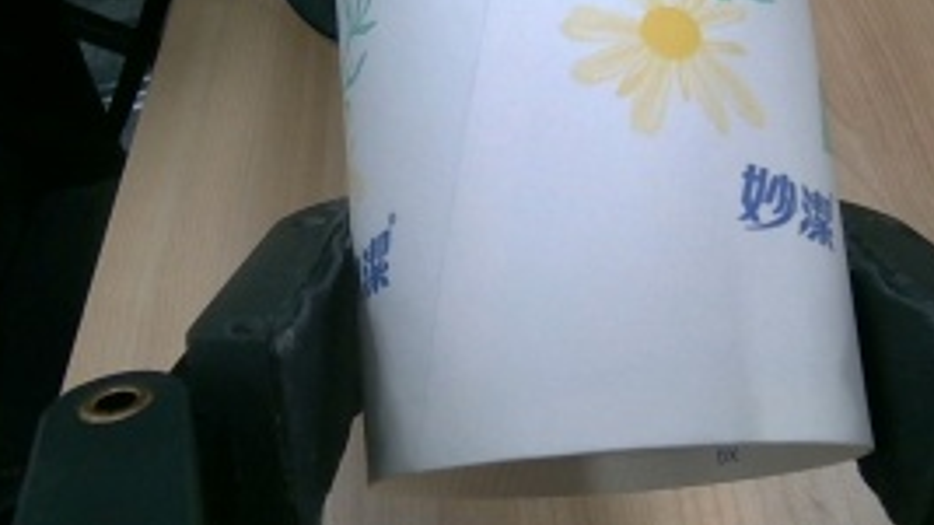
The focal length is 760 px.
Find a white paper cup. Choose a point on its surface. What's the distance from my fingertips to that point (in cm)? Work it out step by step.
Where the fingertips would meet: pixel (579, 271), depth ≈ 11.2 cm
White paper cup: pixel (610, 327), depth ≈ 6.9 cm
Ahead = object depth - fingertip depth = 6.9 - 11.2 = -4.3 cm
Right of the fingertips ≈ -0.1 cm
Down from the fingertips ≈ 0.2 cm
Straight-line distance = √(ahead² + right² + down²) = √((-4.3)² + (-0.1)² + 0.2²) = 4.3 cm
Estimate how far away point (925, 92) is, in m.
0.25
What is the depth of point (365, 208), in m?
0.08
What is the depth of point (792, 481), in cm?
18.3
